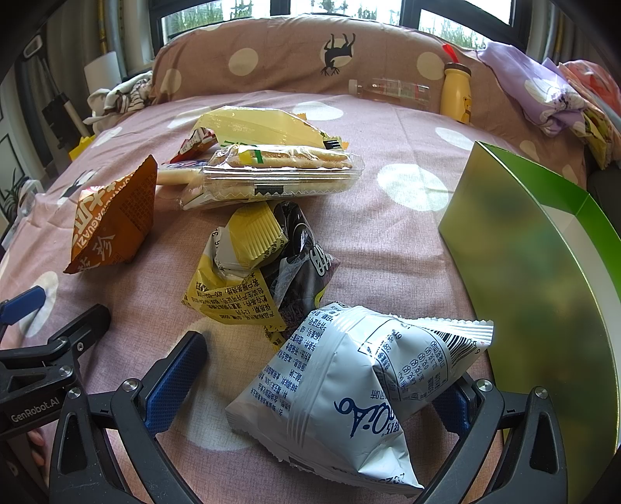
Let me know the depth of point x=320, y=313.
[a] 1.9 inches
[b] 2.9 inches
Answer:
b
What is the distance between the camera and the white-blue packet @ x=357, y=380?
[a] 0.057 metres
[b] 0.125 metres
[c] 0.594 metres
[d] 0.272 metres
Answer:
a
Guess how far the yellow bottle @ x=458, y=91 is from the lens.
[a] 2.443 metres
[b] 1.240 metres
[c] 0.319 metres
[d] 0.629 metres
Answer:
c
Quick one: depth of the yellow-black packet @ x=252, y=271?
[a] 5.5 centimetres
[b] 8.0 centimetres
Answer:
b
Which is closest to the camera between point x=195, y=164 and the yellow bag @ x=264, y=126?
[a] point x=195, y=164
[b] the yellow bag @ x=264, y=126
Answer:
b
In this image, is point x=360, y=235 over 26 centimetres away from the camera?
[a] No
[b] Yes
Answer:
a
